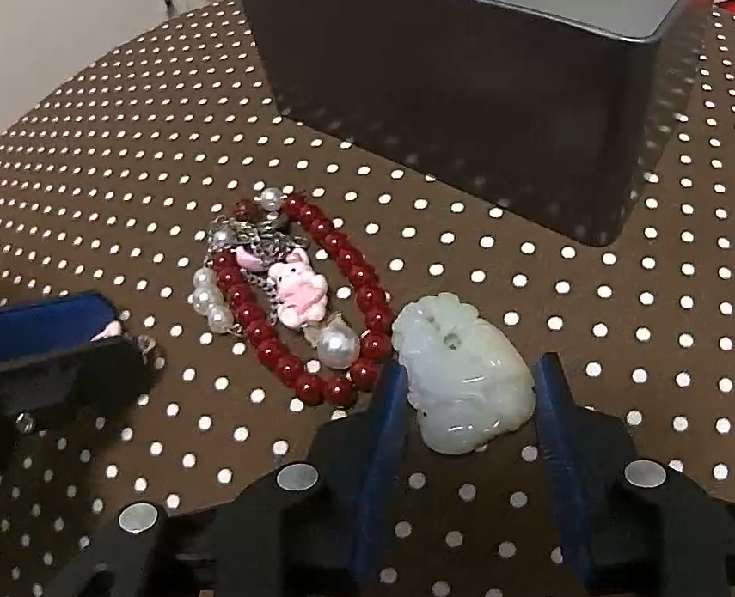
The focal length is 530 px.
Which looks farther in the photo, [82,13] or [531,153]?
[82,13]

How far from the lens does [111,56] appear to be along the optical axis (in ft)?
0.93

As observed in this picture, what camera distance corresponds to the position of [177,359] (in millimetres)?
154

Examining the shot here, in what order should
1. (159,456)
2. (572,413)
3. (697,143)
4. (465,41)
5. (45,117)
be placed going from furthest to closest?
(45,117)
(697,143)
(159,456)
(465,41)
(572,413)

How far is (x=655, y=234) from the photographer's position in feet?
0.47

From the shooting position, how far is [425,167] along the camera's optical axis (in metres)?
0.17

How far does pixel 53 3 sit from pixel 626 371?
821 mm

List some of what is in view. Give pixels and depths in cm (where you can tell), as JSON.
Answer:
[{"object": "box", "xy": [475, 65], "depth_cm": 12.1}, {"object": "pale green carved jade pendant", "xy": [467, 374], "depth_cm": 12.4}, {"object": "red bead bracelet", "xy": [303, 297]}]

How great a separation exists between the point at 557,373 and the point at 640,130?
61mm

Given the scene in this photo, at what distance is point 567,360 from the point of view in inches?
5.07

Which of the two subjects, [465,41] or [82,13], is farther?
[82,13]

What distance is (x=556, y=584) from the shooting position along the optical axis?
10.1 cm

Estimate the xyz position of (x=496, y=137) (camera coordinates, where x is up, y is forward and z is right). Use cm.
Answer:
(4.4, 13.7, 3.4)

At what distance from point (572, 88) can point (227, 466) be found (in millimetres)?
126

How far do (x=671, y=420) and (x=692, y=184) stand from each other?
0.08 m

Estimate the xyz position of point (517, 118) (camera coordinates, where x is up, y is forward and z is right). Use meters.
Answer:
(0.046, 0.126, 0.037)

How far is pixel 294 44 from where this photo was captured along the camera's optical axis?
164 mm

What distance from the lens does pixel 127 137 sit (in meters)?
0.23
